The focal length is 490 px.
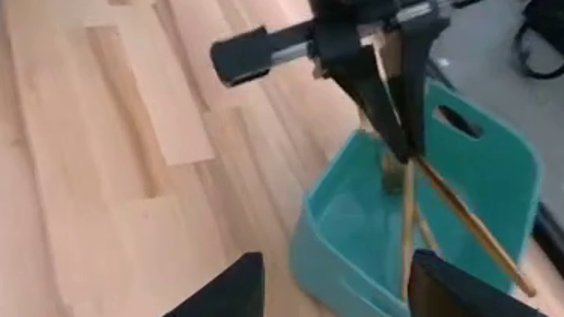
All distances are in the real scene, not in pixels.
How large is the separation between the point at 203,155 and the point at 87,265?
0.128m

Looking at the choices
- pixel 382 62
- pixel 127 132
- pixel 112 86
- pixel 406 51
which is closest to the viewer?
pixel 406 51

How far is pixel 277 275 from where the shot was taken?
14.02 inches

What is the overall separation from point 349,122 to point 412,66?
7.95 inches

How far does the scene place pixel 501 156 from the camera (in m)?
0.405

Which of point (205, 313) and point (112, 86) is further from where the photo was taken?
point (112, 86)

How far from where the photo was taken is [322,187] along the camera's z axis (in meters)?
0.350

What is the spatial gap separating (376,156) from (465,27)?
2068mm

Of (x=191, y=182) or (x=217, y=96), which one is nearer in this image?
(x=191, y=182)

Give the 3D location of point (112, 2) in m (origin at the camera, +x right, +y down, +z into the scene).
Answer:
(-0.169, -0.156, 0.500)

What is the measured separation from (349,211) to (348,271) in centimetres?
12.2

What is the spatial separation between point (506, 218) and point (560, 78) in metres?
2.147

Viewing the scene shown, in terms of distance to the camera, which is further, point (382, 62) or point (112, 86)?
point (112, 86)

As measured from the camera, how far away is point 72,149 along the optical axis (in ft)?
1.254

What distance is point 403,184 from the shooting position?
0.388 m

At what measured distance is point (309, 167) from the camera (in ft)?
1.403

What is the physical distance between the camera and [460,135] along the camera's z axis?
421 millimetres

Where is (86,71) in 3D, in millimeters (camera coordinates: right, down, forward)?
(-171, -76, 435)

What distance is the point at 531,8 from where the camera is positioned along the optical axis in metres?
2.277

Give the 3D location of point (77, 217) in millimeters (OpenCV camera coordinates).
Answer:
(-145, 42, 348)

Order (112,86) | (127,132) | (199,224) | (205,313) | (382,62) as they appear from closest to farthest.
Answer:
(205,313)
(382,62)
(199,224)
(127,132)
(112,86)

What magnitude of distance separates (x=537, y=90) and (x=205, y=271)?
6.980 ft

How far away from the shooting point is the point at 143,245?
1.134 feet
